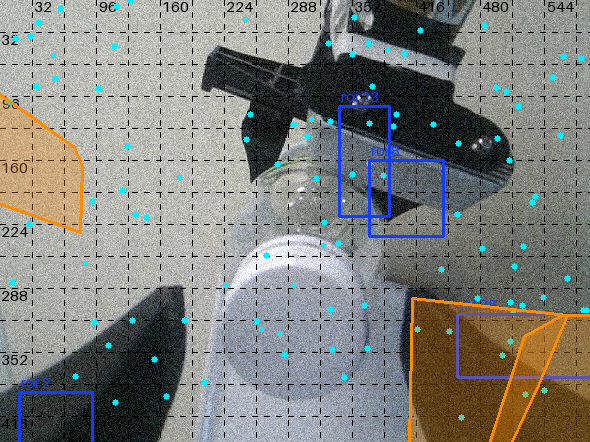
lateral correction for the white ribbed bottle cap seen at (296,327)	left by 0.001 m
